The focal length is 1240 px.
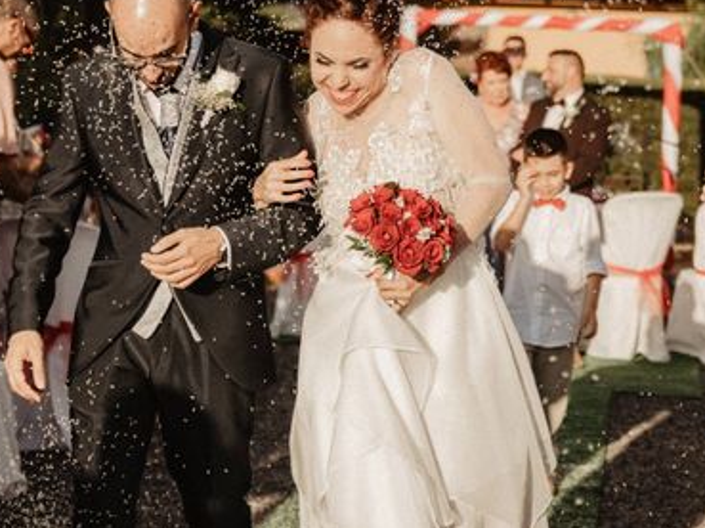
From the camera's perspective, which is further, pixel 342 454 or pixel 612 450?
pixel 612 450

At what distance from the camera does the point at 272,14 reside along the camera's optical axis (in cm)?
2649

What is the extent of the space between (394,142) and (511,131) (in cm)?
621

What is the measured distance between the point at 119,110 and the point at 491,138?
123 cm

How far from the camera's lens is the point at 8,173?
6479 mm

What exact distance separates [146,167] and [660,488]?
4197 mm

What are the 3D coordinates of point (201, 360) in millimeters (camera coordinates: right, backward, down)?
(-465, -3827, 297)

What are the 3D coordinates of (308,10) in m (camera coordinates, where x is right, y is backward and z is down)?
(-0.14, -3.92, -0.81)

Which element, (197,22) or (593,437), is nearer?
(197,22)

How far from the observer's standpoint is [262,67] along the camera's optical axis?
3.82m

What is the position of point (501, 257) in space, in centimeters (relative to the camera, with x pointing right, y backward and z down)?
(101, -852, -5)

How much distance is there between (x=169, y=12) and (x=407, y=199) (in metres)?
0.92

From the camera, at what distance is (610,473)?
23.5ft

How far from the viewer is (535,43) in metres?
31.4

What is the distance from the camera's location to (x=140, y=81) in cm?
370

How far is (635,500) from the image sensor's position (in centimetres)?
667

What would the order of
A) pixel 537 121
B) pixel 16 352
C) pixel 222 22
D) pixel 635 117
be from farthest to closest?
pixel 222 22 → pixel 635 117 → pixel 537 121 → pixel 16 352

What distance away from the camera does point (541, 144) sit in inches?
278

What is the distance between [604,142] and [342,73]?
595 cm

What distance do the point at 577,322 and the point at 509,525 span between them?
288 centimetres

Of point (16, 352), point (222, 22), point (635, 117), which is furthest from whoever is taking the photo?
point (222, 22)

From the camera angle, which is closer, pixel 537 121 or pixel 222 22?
pixel 537 121

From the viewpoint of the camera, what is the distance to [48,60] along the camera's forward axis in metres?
22.1
